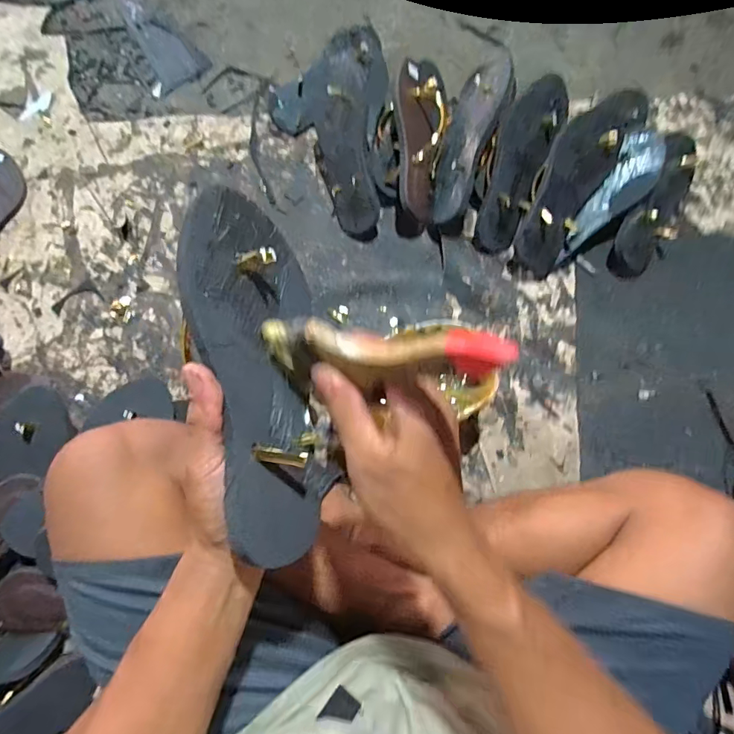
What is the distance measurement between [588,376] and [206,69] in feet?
2.645

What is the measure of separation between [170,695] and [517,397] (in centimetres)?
50.7

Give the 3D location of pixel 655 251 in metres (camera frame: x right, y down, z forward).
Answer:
(0.425, -0.171, 0.669)

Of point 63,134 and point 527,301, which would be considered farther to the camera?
point 63,134

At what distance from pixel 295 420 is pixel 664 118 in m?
0.836

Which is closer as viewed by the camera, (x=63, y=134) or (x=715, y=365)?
(x=715, y=365)

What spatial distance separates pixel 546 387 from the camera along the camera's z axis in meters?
0.639

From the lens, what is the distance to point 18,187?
2.338ft

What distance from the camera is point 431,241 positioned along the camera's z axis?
0.702 m

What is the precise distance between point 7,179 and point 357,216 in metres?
0.544

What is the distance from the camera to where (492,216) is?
658 millimetres

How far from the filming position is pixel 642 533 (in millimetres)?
415

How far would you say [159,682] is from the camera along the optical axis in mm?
281

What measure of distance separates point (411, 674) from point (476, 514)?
0.158 m

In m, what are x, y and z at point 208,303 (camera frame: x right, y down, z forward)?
(-0.096, -0.038, 0.275)

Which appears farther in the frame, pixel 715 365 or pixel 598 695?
pixel 715 365

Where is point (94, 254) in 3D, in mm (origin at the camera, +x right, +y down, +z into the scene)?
(-414, -171, 695)

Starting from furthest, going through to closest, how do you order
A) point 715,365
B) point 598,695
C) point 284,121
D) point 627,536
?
point 284,121, point 715,365, point 627,536, point 598,695

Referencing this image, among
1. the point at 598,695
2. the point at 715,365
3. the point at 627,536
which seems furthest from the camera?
the point at 715,365

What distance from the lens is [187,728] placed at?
28.0 centimetres

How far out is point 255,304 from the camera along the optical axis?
301 mm

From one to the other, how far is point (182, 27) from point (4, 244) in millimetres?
490

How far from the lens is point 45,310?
26.64 inches
